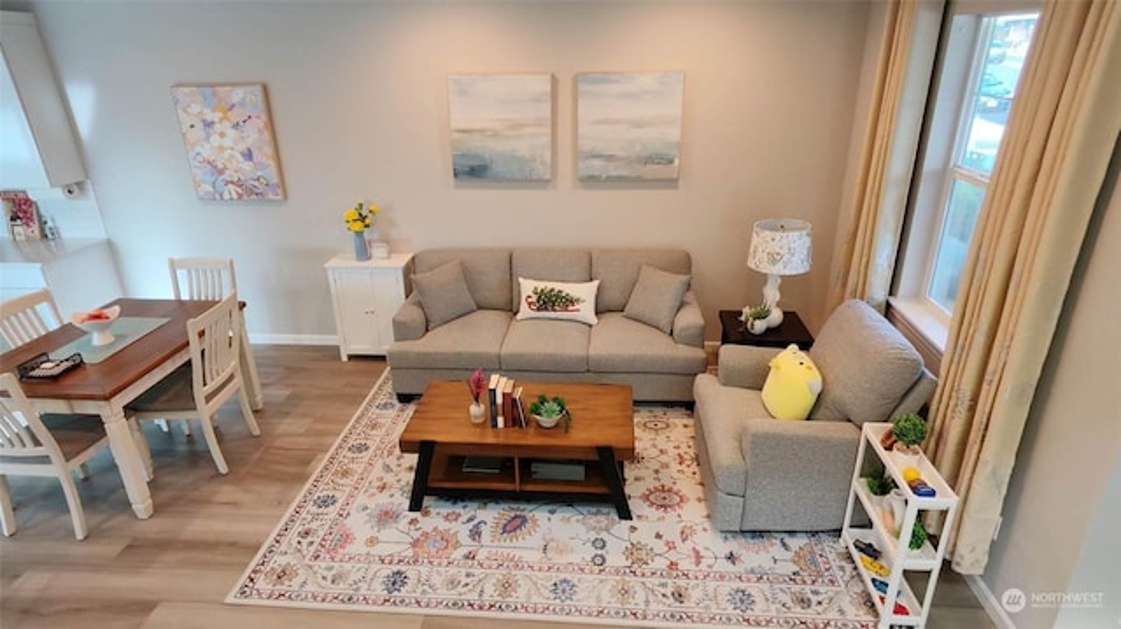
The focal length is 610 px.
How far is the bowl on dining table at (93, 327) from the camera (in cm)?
314.6
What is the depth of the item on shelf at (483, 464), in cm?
308.2
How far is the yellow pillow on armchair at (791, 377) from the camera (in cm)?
289.6
